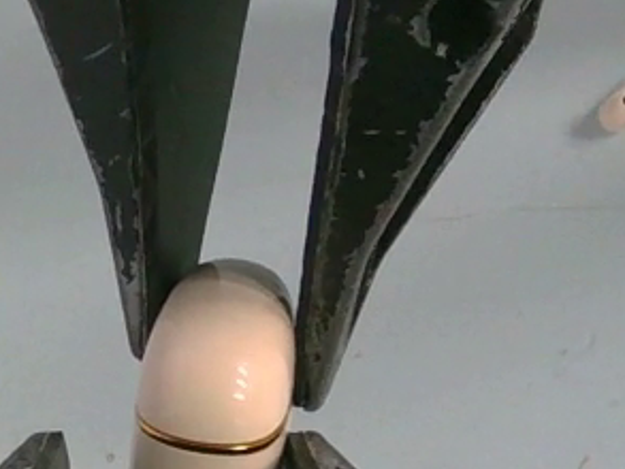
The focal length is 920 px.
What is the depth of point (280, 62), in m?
0.489
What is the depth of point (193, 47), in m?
0.140
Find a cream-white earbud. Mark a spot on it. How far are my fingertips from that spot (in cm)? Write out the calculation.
Where the fingertips would meet: at (173, 456), depth ~ 14.9 cm
Cream-white earbud: at (218, 367), depth ~ 12.9 cm
Forward = object depth - fingertip depth = 12.9 - 14.9 = -2.0 cm
Right of the fingertips ~ 0.7 cm
Down from the fingertips ~ -1.5 cm
Straight-line distance = sqrt(forward**2 + right**2 + down**2) = sqrt((-2.0)**2 + 0.7**2 + (-1.5)**2) = 2.6 cm
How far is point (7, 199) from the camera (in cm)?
50.8
